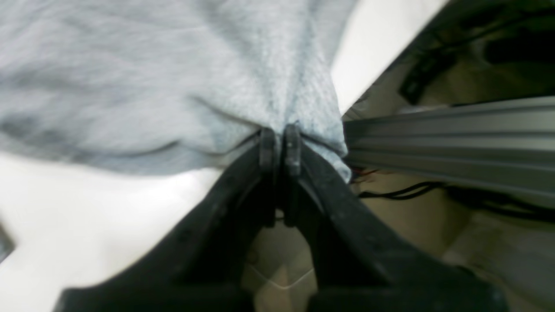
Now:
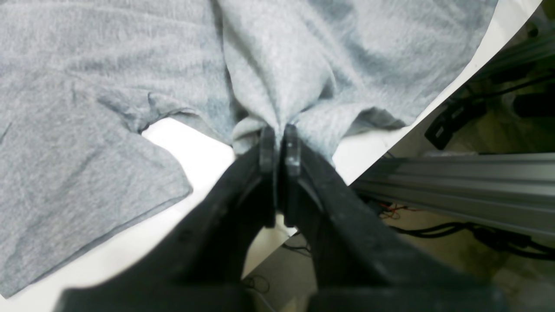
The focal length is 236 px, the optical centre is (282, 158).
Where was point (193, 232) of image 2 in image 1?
on the gripper
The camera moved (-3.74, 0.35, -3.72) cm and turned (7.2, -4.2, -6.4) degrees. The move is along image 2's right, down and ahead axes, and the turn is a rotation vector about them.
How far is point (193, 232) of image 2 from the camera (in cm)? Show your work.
Same point in image 1: it moves with the camera, so can't triangulate
Depth by eye ≈ 6.2 cm
